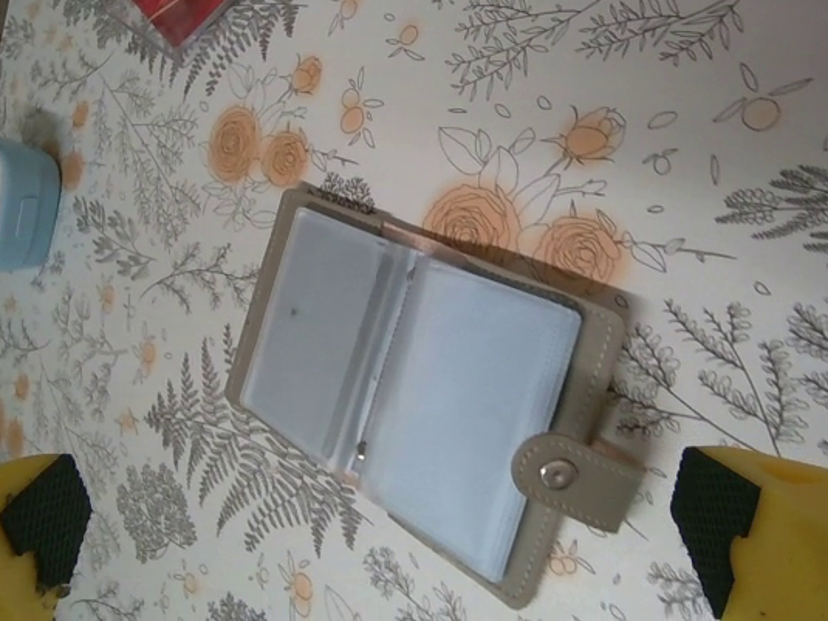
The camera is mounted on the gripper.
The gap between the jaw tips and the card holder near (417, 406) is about 124 mm.
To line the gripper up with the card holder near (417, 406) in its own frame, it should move 15 mm to the right and 70 mm down.
